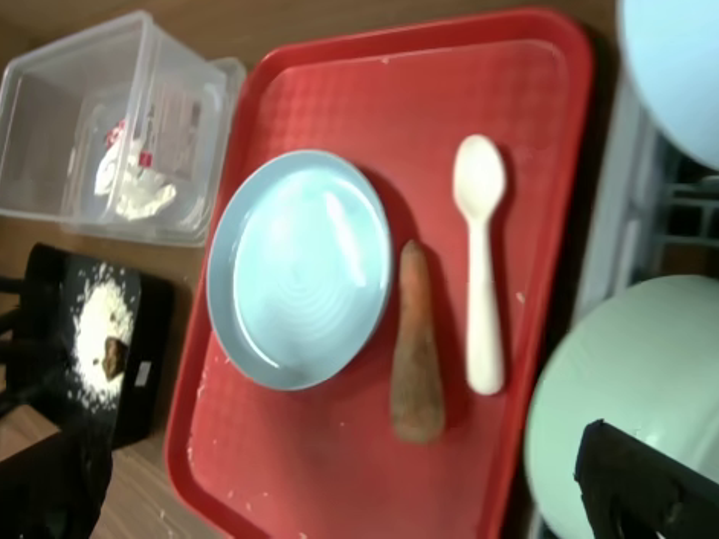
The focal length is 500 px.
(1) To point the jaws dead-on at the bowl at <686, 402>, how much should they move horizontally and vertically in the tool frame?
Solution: Right: 96 mm / down: 21 mm.
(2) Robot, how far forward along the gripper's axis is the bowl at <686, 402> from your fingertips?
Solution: 37 mm.
